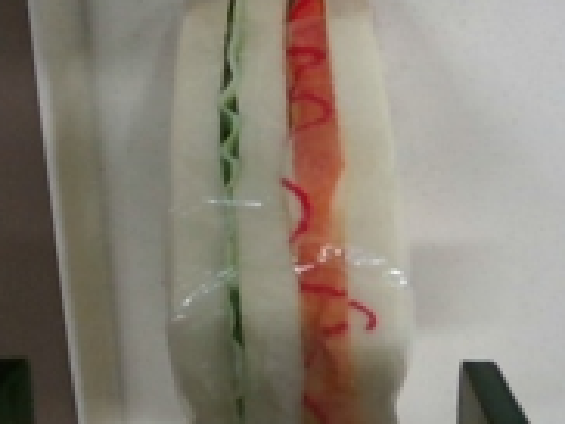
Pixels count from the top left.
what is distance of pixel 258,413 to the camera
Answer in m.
0.142

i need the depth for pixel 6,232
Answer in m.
0.219

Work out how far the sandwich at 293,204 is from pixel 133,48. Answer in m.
0.069

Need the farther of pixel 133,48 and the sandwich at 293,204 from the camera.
pixel 133,48

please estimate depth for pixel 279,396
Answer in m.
0.143

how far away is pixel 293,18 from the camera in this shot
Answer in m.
0.179

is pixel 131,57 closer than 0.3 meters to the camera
yep

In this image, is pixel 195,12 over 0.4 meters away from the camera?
nope

